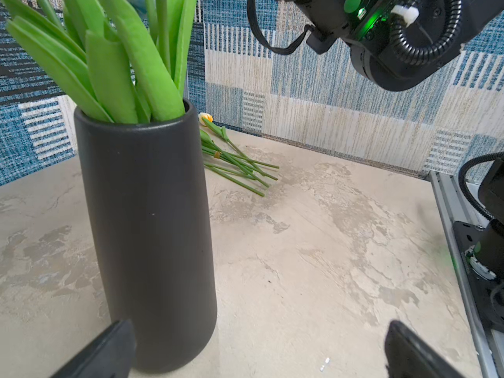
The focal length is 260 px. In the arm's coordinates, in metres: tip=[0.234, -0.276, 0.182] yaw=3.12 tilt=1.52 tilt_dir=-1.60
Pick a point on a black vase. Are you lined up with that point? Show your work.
Black vase: pixel (143, 165)
Where the gripper would land if it went straight down: below the picture
Offset right in the picture ≈ -0.063 m
Offset up in the picture ≈ 0.076 m
Picture right, in the arm's axes = (cos(yaw), sin(yaw)) = (cos(3.12), sin(3.12)) = (-1.000, 0.022)
Picture up, in the arm's axes = (-sin(yaw), cos(yaw)) = (-0.022, -1.000)
Move = offset right × picture right + offset up × picture up = -0.063 × (-1.000, 0.022) + 0.076 × (-0.022, -1.000) = (0.061, -0.077) m
Goal = tip + move = (0.234, -0.276) + (0.061, -0.077) = (0.295, -0.353) m
Distance to move = √(0.061² + (-0.077)²) = 0.098 m
Lined up (within 0.02 m)? 0.098 ≥ 0.02, so no
